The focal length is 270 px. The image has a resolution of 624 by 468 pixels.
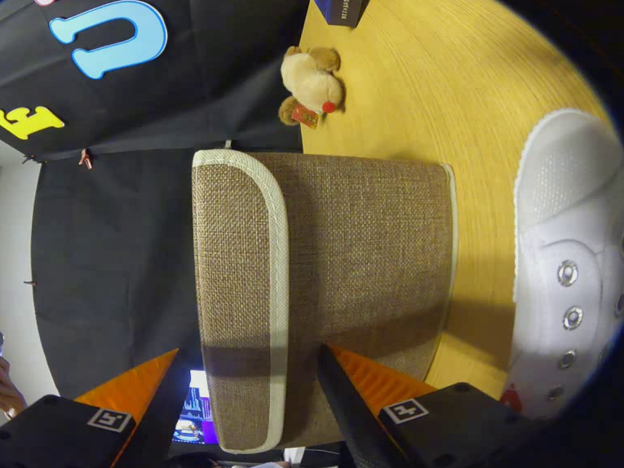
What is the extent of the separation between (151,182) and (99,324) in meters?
0.80

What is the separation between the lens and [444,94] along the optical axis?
16.3 centimetres

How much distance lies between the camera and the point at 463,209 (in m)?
0.17

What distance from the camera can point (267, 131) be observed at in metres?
1.00

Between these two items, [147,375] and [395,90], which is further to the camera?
[395,90]

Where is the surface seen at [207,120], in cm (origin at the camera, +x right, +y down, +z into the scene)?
(-39.8, -53.9, 93.7)

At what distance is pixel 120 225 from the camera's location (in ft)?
3.14

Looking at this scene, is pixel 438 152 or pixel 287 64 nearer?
pixel 438 152

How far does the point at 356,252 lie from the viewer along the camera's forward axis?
0.15 m

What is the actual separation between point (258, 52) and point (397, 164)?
2.401 feet

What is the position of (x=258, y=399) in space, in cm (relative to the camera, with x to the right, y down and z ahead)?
(-2.8, 12.0, 13.5)

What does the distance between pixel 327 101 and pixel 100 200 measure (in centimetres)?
118.6

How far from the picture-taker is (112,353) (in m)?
0.84

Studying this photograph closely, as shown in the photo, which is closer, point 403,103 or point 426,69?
point 426,69

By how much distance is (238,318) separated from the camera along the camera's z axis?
0.13 m

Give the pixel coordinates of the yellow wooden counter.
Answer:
(441, 59)

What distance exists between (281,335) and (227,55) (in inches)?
32.85

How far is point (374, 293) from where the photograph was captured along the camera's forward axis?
0.16m
